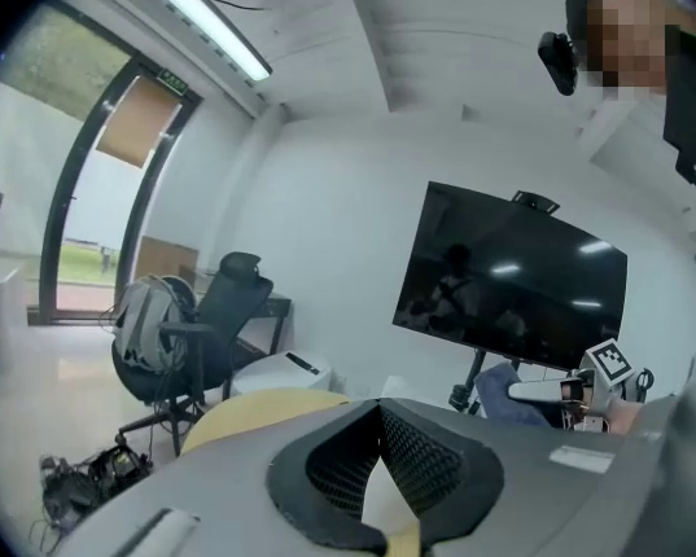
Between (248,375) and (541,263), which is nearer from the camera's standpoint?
(541,263)

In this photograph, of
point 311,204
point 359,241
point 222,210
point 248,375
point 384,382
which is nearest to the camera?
point 248,375

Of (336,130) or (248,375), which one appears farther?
(336,130)

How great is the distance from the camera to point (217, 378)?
0.833 metres

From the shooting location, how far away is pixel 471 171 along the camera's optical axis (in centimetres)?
117.2

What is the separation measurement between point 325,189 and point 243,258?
897 millimetres

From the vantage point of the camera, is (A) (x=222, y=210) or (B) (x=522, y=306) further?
(A) (x=222, y=210)

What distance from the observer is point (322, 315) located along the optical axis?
1.439 meters

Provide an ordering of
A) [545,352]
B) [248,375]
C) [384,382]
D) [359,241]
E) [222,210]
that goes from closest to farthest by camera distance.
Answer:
[545,352] < [248,375] < [384,382] < [359,241] < [222,210]

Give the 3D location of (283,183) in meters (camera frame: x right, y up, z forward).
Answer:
(-0.639, 0.930, 1.802)

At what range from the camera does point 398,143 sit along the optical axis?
4.657 feet

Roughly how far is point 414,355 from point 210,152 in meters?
2.791

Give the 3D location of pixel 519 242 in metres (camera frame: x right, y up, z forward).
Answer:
(0.738, 0.174, 0.665)

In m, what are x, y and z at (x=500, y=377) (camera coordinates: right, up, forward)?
(0.221, -0.143, 0.211)

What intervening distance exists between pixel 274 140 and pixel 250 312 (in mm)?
2115

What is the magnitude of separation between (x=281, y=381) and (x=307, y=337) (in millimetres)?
495

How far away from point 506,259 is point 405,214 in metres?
0.782

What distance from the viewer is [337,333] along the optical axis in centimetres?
137.5

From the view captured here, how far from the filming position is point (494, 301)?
68.1cm

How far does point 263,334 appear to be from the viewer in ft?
5.192

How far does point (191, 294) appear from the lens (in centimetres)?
82.4

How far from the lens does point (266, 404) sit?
1.511ft

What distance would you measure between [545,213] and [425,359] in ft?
3.625
